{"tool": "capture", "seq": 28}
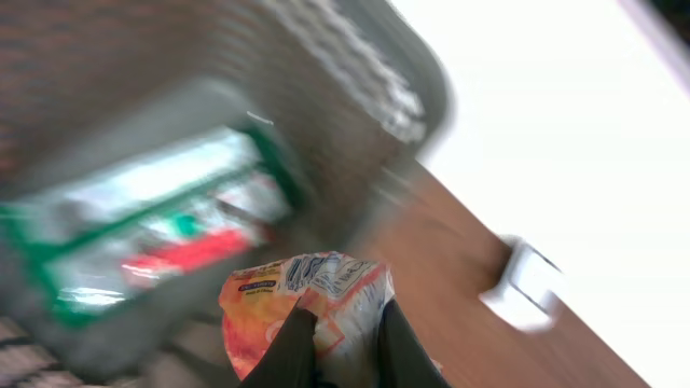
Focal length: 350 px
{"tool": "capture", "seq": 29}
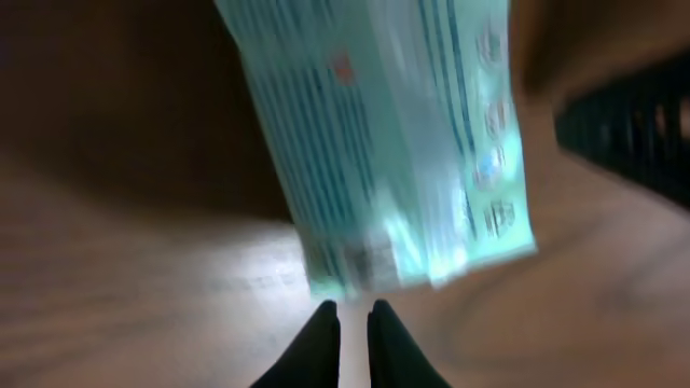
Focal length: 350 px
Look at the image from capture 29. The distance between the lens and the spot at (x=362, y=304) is 14 cm.
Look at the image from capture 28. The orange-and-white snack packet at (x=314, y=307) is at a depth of 9 cm.
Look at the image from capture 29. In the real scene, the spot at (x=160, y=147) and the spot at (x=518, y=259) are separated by 14 cm, point to point.
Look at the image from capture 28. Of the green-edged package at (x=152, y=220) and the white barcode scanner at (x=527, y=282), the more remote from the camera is the white barcode scanner.
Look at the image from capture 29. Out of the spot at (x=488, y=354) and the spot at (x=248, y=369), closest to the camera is the spot at (x=248, y=369).
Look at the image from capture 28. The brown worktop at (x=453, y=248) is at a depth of 65 cm.
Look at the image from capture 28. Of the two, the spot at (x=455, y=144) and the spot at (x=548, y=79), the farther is the spot at (x=455, y=144).
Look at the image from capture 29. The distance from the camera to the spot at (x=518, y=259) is 15 cm.
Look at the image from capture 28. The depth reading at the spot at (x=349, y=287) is 9 cm.
